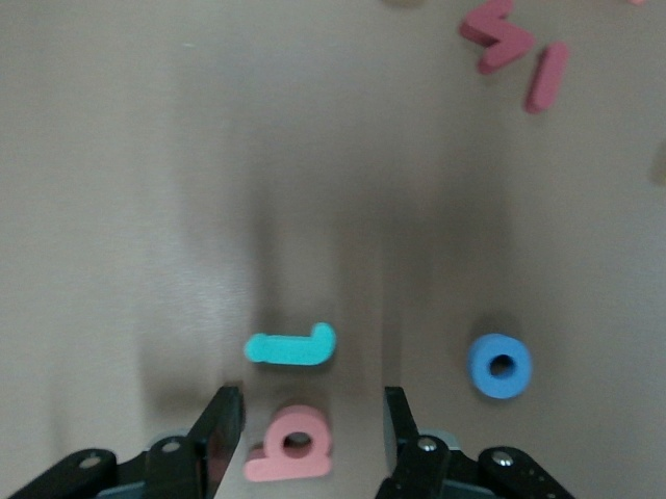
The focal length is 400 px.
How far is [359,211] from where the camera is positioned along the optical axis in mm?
165

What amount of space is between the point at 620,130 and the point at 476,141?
0.07m

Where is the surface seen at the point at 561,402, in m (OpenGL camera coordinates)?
(0.096, -0.064, -0.171)

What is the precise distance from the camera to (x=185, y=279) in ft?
0.52

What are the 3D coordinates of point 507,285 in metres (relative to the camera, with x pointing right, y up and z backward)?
(0.072, -0.013, -0.170)

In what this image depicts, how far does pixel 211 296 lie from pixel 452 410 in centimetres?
10.9

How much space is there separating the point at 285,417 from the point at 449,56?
0.532 ft

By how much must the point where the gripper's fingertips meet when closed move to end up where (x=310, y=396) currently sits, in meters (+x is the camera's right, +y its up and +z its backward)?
(0.000, 0.005, 0.002)

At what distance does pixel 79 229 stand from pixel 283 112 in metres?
0.09

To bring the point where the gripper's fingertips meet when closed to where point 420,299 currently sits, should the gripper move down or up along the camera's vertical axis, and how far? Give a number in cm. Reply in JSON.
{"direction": "up", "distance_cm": 4.3}

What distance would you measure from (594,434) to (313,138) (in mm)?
173

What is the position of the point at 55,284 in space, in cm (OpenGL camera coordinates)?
(-10.9, -1.2, -15.5)

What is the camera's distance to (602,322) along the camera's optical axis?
17.3cm

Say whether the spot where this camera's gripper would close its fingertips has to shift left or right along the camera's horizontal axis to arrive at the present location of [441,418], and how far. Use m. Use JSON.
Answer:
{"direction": "right", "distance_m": 0.054}

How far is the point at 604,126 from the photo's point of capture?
17.4 cm

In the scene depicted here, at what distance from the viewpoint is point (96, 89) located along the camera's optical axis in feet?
0.51

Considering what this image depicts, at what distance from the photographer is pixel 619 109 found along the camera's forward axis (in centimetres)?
17.5

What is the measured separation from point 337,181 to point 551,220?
0.09 m

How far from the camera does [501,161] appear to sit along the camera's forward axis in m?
0.17

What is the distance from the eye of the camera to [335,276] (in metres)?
0.16

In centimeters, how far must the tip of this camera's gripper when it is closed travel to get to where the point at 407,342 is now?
4.7

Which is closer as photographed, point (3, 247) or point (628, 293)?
point (3, 247)

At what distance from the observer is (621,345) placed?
0.17 metres
